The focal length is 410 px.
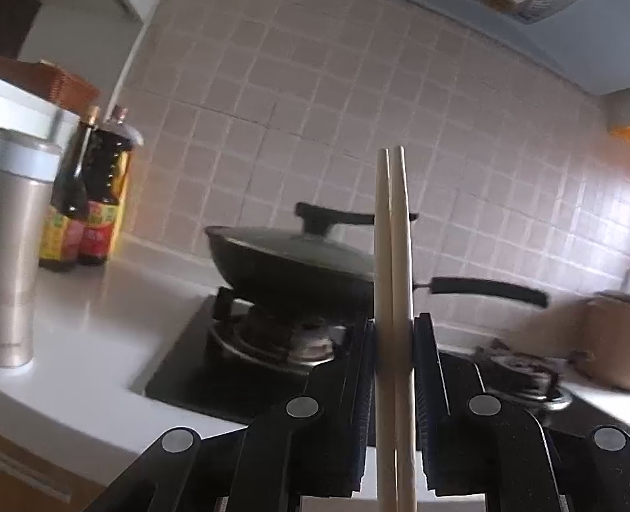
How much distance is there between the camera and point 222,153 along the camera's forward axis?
2.689ft

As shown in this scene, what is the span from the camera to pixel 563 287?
3.065 feet

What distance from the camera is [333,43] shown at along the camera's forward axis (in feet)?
2.652

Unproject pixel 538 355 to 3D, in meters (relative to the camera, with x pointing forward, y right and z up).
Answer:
(0.950, 0.589, -0.281)

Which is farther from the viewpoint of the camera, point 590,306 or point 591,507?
point 590,306

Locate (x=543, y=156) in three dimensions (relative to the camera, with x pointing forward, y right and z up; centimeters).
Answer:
(88.6, 57.3, 25.0)

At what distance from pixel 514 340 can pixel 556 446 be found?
100.5 cm

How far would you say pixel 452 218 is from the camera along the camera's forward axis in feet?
2.899

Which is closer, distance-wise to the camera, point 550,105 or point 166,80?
point 166,80

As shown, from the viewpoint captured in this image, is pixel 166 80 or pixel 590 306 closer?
pixel 166 80

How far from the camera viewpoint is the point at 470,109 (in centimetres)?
85.5

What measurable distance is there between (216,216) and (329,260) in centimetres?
45.0

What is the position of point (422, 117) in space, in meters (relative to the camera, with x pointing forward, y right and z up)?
(0.848, 0.235, 0.311)

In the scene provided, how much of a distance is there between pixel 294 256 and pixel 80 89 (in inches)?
22.52

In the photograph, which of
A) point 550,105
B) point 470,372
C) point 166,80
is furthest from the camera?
point 550,105

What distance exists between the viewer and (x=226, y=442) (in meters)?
0.077

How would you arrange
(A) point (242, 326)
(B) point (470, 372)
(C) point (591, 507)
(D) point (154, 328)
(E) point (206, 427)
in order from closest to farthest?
1. (C) point (591, 507)
2. (B) point (470, 372)
3. (E) point (206, 427)
4. (D) point (154, 328)
5. (A) point (242, 326)

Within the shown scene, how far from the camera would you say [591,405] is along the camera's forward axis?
0.588m

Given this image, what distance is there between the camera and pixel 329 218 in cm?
58.0

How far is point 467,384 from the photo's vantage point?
0.084m

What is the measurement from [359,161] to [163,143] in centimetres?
42.8

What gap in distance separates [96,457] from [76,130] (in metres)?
0.520

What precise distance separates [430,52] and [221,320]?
73.3cm
